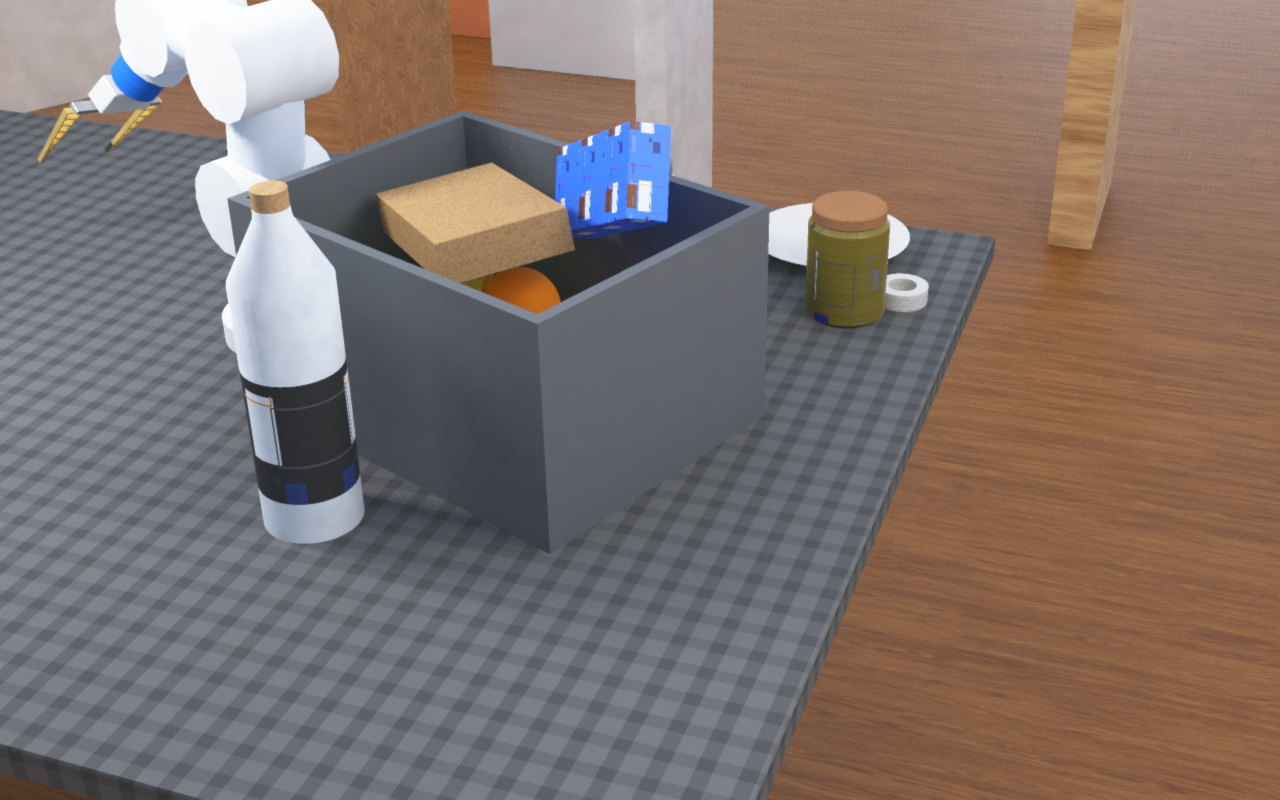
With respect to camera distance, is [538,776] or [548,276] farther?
[548,276]

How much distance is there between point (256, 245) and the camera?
127.5cm

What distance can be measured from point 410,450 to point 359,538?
0.327 feet

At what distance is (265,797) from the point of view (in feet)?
3.69

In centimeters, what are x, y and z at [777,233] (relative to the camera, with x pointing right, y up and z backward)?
(16.3, 19.7, -191.2)

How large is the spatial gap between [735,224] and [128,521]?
0.60 metres

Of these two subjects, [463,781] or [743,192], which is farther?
[743,192]

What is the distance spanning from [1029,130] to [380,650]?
308.0 cm

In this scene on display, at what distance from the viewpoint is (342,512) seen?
1.39 metres

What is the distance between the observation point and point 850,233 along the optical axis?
5.457ft

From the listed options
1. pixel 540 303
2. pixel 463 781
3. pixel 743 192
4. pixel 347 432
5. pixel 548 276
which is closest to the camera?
pixel 463 781

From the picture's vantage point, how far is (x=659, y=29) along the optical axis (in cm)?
268.0

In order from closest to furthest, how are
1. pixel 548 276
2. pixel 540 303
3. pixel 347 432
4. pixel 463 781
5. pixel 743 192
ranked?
1. pixel 463 781
2. pixel 347 432
3. pixel 540 303
4. pixel 548 276
5. pixel 743 192

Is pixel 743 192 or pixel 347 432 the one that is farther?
pixel 743 192

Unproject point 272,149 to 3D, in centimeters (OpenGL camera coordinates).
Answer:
(-35.9, 24.5, -157.8)

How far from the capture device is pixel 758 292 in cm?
148.7

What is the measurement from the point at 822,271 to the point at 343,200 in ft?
1.64

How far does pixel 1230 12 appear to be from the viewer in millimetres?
4800

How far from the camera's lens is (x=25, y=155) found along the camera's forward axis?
2201 millimetres

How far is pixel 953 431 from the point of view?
9.024ft

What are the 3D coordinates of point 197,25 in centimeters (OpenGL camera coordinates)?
(-41.6, 35.2, -151.7)

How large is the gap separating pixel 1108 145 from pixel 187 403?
7.619 feet

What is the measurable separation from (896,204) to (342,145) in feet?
4.41
